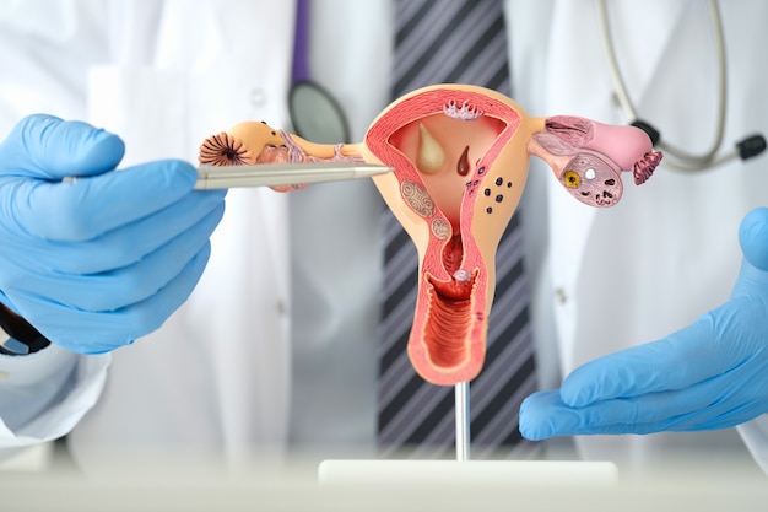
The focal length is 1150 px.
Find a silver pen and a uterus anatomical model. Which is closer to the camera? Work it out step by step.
Silver pen: pixel (284, 174), depth ≈ 45.7 cm
Uterus anatomical model: pixel (456, 195), depth ≈ 50.8 cm
Compare the depths: 45.7 < 50.8
Closer: silver pen
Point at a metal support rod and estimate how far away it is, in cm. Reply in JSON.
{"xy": [463, 420], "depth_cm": 46.9}
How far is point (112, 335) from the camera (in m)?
0.540
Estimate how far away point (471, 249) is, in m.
0.481
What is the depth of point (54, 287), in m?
0.530
